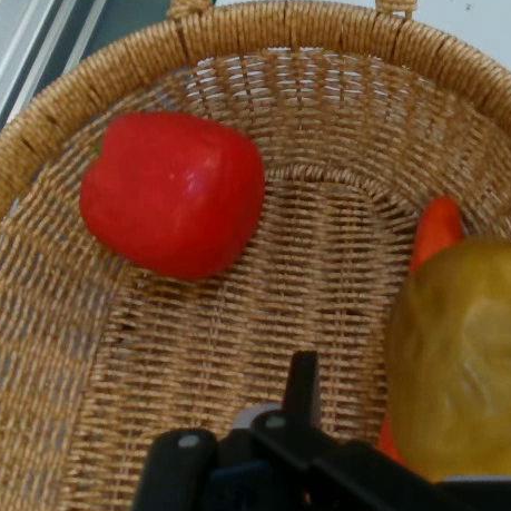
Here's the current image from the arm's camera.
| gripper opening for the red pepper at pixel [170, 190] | 7.4cm. |
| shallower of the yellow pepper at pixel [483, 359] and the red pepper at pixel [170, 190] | The yellow pepper. |
